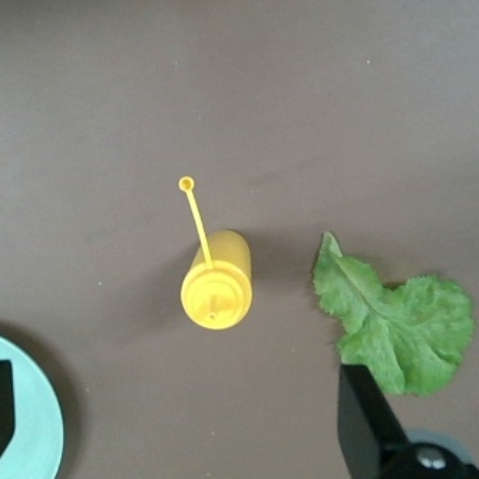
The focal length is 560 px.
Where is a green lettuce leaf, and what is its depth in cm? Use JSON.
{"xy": [409, 330], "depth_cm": 49.2}
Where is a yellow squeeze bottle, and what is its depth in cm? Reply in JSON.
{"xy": [218, 280], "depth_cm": 36.0}
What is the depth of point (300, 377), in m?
0.512
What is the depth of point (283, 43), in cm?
49.7
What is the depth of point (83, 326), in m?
0.520
